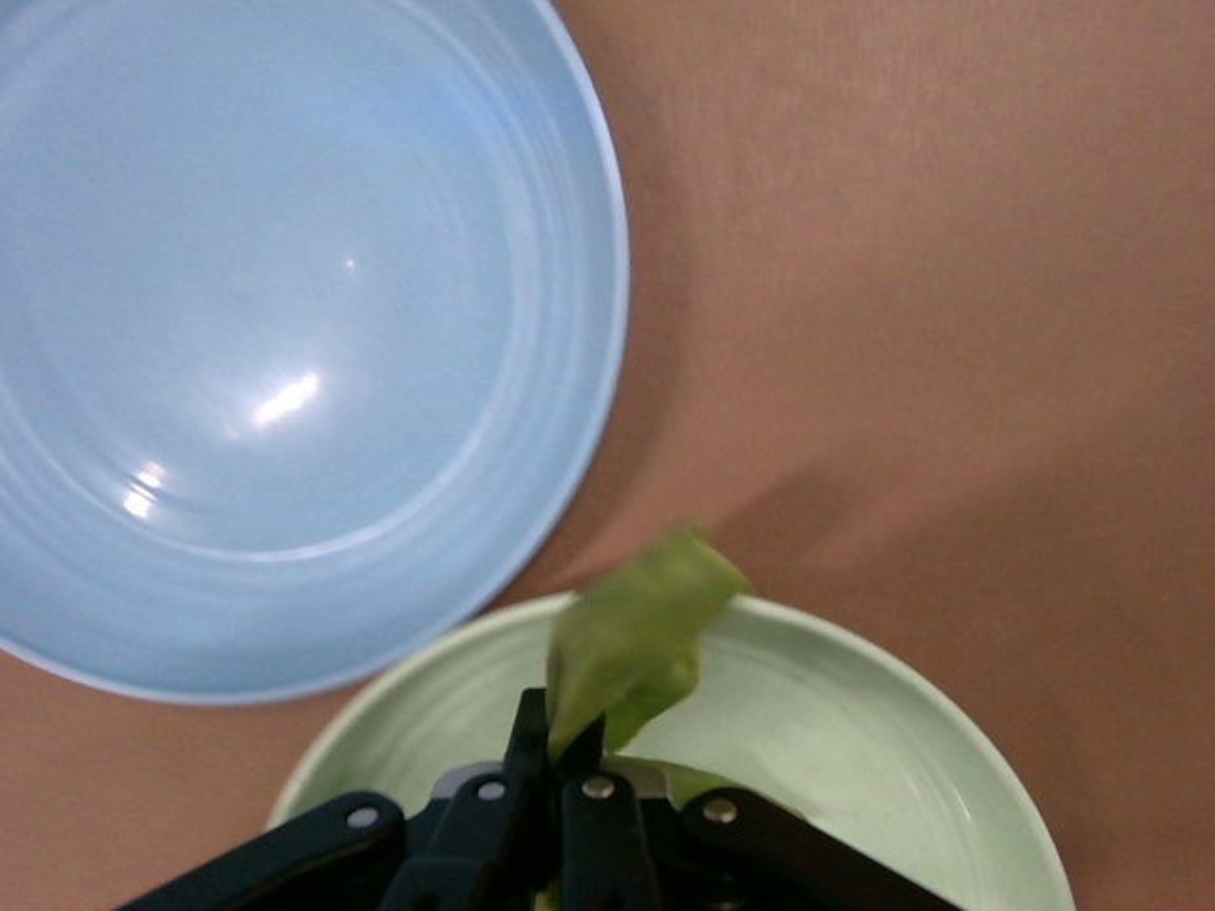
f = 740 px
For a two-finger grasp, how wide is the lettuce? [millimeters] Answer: Roughly 46 millimetres
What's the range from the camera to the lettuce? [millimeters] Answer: Roughly 135 millimetres
